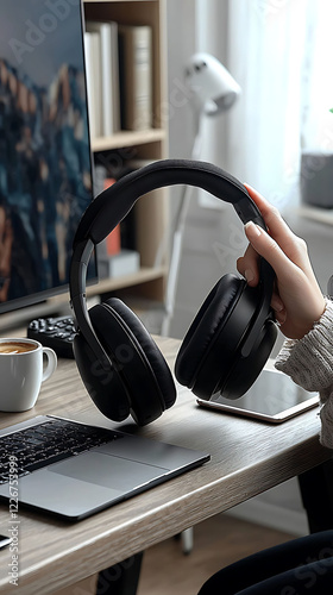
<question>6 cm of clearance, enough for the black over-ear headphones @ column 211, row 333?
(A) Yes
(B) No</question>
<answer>(B)</answer>
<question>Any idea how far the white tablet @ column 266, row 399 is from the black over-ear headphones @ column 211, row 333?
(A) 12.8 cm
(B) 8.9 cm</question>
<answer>(A)</answer>
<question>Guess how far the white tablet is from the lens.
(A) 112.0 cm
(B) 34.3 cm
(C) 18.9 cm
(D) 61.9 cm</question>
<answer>(A)</answer>
